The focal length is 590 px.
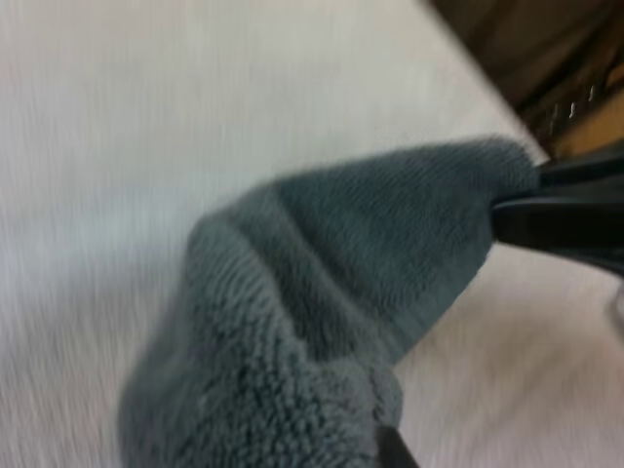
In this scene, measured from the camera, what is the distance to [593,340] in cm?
47.5

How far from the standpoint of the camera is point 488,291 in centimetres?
44.6

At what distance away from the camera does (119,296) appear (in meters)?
0.331

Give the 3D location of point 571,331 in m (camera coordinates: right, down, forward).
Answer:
(0.193, 0.069, 0.468)

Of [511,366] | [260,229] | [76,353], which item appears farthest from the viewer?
[511,366]

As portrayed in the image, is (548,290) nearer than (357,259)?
No

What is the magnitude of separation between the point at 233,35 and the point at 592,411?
1.249 feet

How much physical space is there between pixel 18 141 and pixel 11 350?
0.379 ft

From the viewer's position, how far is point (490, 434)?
397 millimetres

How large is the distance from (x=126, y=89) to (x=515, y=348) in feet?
1.052

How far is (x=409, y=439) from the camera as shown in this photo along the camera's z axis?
37.1cm

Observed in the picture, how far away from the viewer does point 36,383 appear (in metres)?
0.298

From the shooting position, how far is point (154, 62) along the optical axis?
0.390 m

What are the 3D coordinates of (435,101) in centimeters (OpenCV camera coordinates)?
(9.2, -11.9, 49.8)

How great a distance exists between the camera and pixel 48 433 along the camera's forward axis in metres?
0.292

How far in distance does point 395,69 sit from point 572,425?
0.306 m

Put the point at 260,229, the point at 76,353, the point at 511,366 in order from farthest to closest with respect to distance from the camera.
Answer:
1. the point at 511,366
2. the point at 76,353
3. the point at 260,229

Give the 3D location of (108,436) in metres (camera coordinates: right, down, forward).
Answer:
(-0.109, 0.097, 0.303)

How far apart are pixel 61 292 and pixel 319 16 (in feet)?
0.954

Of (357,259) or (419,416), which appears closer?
(357,259)

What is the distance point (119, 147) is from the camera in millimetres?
359

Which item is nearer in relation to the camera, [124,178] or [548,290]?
[124,178]

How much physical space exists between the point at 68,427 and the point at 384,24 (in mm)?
388
